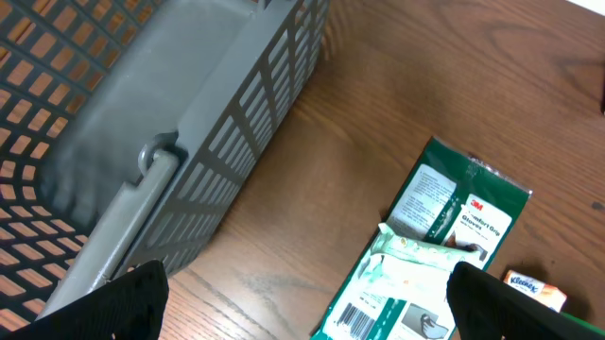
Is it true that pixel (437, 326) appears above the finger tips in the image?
No.
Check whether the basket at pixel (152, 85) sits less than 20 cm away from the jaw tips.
No.
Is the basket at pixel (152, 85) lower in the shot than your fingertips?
No.
